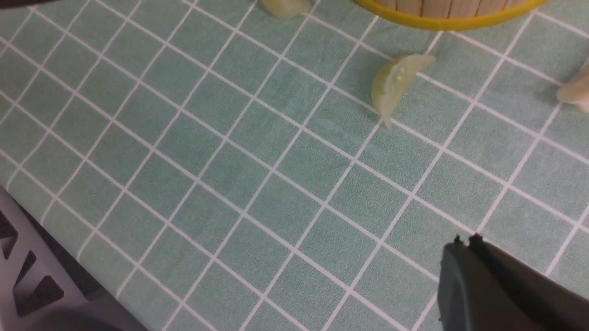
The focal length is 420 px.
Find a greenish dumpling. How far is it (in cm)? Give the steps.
Pixel: (393, 85)
Edges: (376, 113), (414, 53)
Size in the image = √((414 - 376)² + (113 - 53)²) = 71 px
True size ≈ 4.7 cm
Distance from the camera = focal length × true size / size in the image = 420 × 4.7 / 71 = 27.8 cm
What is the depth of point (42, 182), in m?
0.362
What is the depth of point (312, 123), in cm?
32.0
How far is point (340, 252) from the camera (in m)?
0.297
